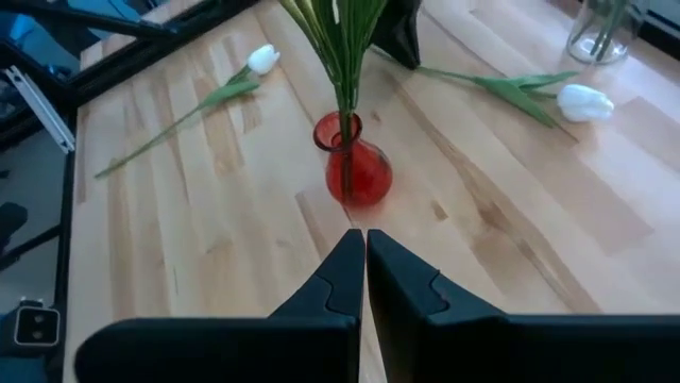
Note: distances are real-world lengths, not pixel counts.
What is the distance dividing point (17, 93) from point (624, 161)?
0.854 m

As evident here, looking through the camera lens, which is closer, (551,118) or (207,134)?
(551,118)

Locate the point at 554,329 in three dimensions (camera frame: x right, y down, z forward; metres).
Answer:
(0.022, 0.014, 0.035)

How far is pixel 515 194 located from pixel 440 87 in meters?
0.157

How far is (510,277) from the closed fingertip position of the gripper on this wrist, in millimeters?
234

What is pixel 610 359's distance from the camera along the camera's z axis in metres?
0.035

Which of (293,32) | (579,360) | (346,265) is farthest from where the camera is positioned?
(293,32)

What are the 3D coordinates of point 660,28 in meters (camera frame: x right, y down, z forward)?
(0.321, -0.159, 0.341)

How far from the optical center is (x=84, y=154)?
0.559 m

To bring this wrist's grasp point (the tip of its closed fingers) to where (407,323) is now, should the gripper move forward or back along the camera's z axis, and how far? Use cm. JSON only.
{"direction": "back", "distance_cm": 4.2}

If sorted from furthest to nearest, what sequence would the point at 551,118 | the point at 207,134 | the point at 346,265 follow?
the point at 207,134 → the point at 551,118 → the point at 346,265

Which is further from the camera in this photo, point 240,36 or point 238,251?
point 240,36

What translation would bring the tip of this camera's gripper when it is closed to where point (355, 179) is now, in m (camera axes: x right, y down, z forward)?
(0.005, -0.027, 0.204)

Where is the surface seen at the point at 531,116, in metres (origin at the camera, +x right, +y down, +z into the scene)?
(0.199, -0.074, 0.353)

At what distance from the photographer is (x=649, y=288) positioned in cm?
25.9

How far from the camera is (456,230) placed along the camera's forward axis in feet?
1.062

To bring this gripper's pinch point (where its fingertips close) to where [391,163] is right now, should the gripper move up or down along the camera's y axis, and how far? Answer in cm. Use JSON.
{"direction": "up", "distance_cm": 4.6}

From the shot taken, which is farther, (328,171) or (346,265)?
(328,171)

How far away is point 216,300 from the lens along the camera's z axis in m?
0.365

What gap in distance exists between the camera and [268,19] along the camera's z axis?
57.8 centimetres

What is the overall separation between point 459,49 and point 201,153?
0.366 m

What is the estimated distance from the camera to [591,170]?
1.022ft

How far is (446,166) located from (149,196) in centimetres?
38.9

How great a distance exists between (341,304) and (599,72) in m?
0.422

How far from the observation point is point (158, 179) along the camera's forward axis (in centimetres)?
47.9

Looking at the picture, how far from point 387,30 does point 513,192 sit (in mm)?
213

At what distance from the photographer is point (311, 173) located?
40.4 centimetres
